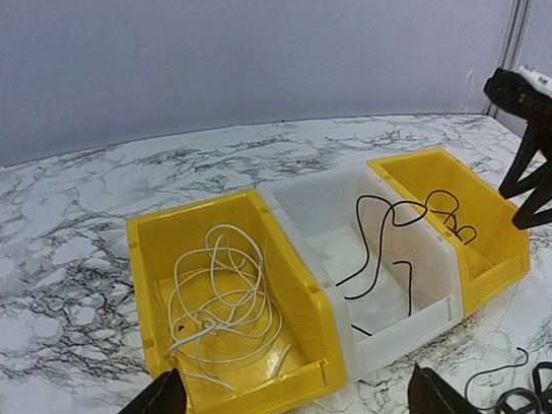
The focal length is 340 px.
The distance from the camera to the spot at (340, 265) is 0.338 metres.
The vector from the spot at (318, 355) to the spot at (285, 225) has a length of 0.104 metres.
The z-distance from the camera to the spot at (75, 293) is 0.304 metres.
From the look of it, the spot at (318, 355) is 0.230 metres from the camera.
Along the camera's viewing axis, the spot at (285, 225) is 0.273 metres out.
